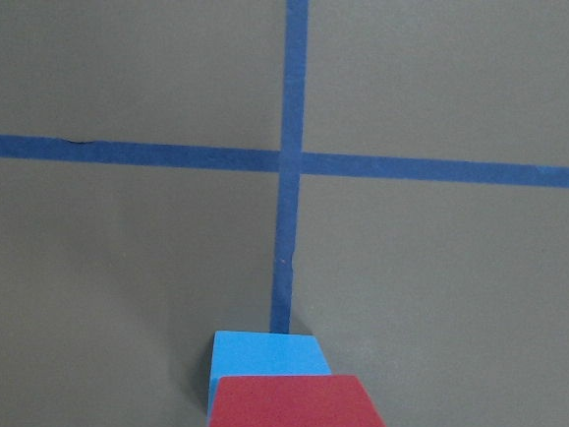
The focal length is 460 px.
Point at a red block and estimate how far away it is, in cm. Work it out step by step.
Location: (285, 423)
Edges: (209, 424), (383, 424)
Size in the image = 383 − 209 = 174 px
Actual size ≈ 4.8 cm
Depth = focal length × actual size ÷ size in the image = 460 × 4.8 ÷ 174 = 12.7 cm
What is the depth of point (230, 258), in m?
0.218
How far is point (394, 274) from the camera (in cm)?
22.5
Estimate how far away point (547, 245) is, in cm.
22.7
